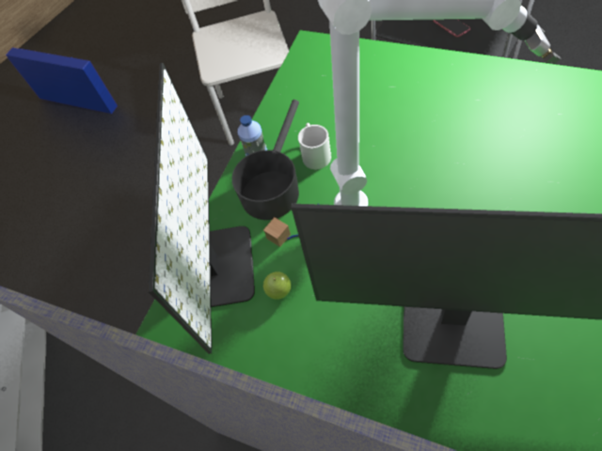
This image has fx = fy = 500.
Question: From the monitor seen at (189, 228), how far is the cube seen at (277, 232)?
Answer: 29 centimetres

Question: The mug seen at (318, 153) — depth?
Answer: 136 centimetres

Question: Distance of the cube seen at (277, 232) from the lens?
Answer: 127 centimetres

